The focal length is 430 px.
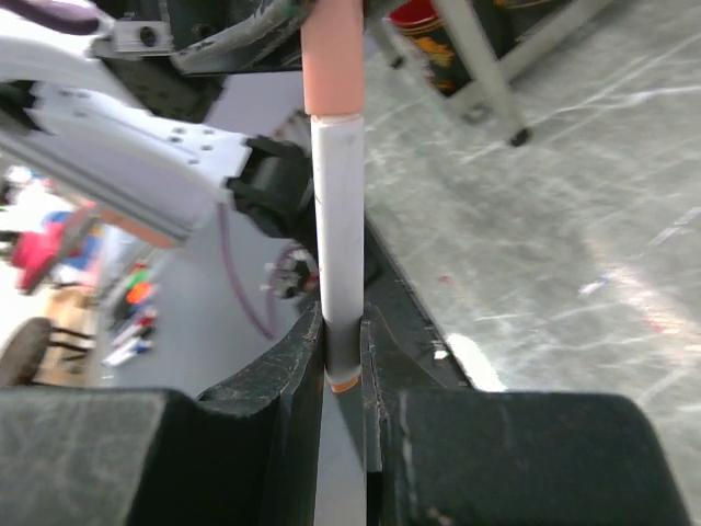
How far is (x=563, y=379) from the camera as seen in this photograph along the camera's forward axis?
0.315 m

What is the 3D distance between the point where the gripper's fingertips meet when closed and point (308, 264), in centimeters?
38.7

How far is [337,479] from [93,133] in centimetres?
39.9

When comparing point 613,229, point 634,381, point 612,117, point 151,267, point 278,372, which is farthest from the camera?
point 151,267

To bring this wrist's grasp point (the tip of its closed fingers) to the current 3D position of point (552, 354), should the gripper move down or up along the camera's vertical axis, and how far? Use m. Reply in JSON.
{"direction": "down", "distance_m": 0.052}

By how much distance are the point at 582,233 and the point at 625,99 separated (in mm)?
136

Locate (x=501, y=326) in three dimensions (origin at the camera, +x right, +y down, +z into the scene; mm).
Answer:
(119, 54, 361)

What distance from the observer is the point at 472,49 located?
350 mm

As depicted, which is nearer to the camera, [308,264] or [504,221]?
[504,221]

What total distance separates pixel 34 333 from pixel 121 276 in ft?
3.078

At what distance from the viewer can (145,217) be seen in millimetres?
724

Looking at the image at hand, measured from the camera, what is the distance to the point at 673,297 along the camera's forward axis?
0.295 m

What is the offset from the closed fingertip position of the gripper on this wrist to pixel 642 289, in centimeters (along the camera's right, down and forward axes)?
(21.0, 0.2, 15.9)

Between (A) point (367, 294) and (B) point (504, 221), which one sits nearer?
(B) point (504, 221)

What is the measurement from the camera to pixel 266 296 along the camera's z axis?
1.830ft

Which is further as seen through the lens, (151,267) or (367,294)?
(151,267)

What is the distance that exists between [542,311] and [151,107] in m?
0.322

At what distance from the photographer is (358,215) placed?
0.112 meters

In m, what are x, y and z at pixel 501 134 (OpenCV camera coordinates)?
(0.148, -0.132, 0.447)

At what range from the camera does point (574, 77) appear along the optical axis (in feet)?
1.388

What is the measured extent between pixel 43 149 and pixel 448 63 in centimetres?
57.2

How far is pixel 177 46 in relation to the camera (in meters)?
0.125

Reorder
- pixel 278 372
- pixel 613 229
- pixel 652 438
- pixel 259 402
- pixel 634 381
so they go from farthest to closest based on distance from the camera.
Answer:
pixel 613 229
pixel 634 381
pixel 278 372
pixel 259 402
pixel 652 438

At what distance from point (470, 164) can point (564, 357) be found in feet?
0.730

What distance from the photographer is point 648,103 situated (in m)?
0.365

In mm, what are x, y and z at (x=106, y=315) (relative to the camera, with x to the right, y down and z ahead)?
(-491, 105, 832)

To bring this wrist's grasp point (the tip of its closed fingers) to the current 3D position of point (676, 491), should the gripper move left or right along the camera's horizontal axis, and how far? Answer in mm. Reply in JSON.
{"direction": "right", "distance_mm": 27}
